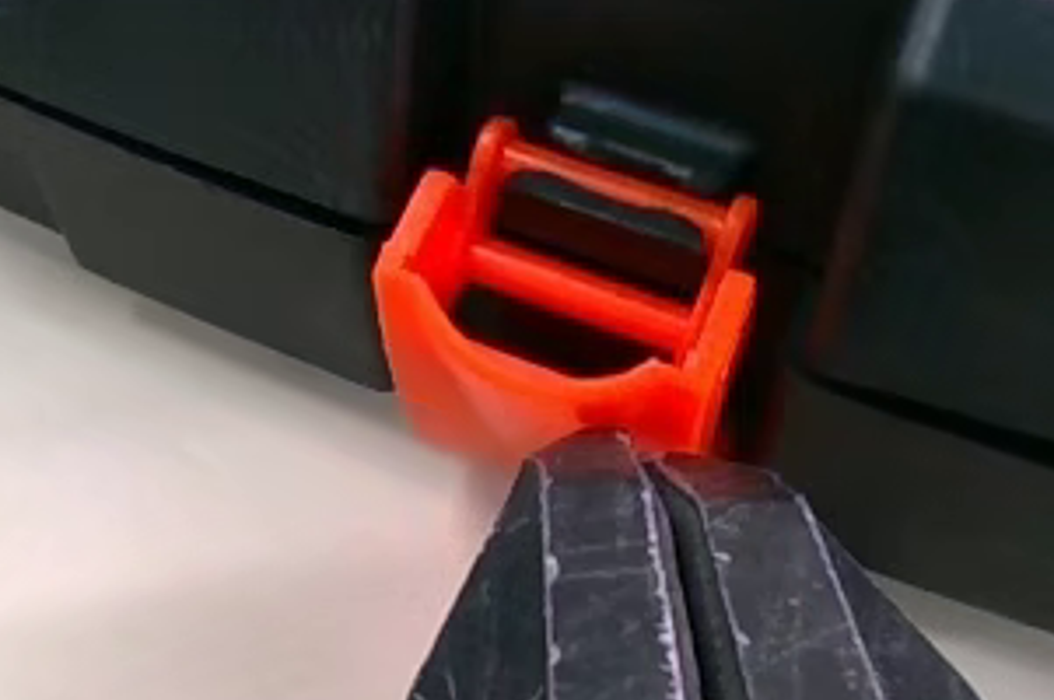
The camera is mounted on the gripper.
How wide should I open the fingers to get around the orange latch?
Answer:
26 mm
